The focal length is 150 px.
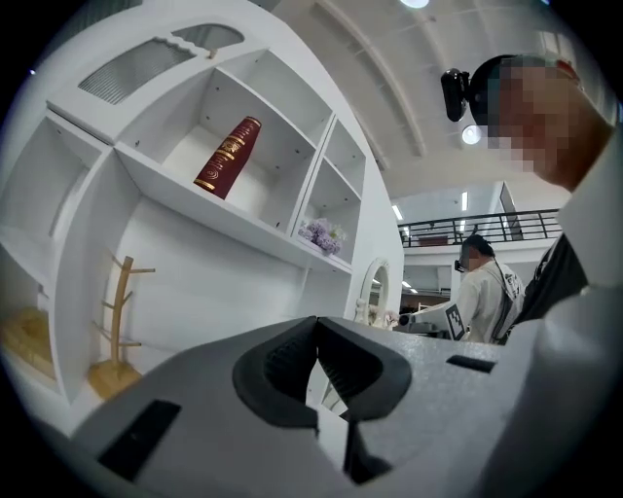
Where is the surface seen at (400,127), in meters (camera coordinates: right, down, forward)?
(2.611, -3.580, 3.256)

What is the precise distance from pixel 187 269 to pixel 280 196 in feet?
1.219

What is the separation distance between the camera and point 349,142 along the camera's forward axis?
62.1cm

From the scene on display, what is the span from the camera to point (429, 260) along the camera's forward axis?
3265mm

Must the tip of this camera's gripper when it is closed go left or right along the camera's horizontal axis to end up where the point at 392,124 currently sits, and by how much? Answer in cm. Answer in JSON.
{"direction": "right", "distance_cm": 235.8}

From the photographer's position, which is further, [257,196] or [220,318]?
[257,196]

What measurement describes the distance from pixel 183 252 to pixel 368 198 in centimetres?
135.2

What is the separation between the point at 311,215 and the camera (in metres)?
0.705

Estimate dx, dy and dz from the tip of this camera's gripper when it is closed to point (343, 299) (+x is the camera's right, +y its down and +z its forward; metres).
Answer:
(0.100, 0.129, 0.388)

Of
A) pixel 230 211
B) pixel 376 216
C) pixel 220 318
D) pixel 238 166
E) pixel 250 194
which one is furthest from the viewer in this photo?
pixel 376 216

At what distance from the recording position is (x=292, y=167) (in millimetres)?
503

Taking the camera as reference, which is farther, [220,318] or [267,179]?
[267,179]

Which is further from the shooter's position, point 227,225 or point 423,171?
point 423,171

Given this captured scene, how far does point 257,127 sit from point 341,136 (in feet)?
1.608

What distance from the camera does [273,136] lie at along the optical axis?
39.5 centimetres

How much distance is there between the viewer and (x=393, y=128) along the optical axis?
3.366 metres

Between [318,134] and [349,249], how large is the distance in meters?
0.457

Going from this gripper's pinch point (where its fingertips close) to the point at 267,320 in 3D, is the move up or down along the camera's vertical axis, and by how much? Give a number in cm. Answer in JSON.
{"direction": "down", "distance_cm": 23.3}

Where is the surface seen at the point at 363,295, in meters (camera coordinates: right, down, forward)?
(0.388, 0.363, 1.060)

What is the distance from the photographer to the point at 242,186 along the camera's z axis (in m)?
0.487

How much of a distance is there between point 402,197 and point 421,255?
217.0 centimetres

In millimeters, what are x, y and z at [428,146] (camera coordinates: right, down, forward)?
(3671, -3221, 3369)

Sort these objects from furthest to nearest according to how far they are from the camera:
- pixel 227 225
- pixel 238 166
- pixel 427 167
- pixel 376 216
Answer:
pixel 427 167, pixel 376 216, pixel 227 225, pixel 238 166

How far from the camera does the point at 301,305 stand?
0.624m

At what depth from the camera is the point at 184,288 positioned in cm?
35.1

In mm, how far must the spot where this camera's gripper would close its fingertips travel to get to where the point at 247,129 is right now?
382

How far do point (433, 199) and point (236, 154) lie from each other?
19.158ft
